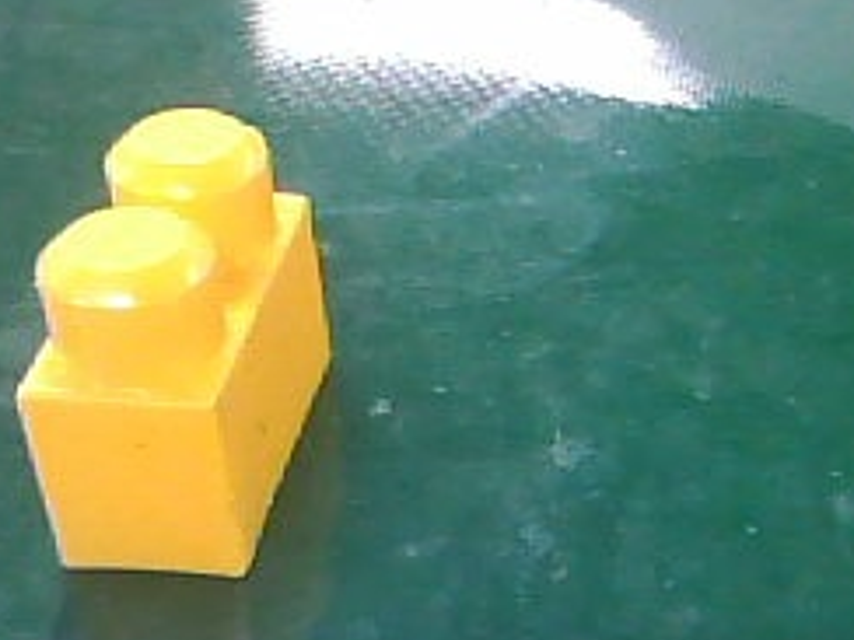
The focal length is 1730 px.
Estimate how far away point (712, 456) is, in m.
0.318
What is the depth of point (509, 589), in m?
0.289
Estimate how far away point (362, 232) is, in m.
0.369
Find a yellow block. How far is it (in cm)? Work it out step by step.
Location: (180, 368)
Edge pixels: (162, 570), (192, 110)
Apparent span = √((192 - 162)² + (570 - 110)²) = 461 px
Real span ≈ 7.7 cm
Distance = focal length · real span / apparent span = 1730 · 7.7 / 461 = 28.9 cm
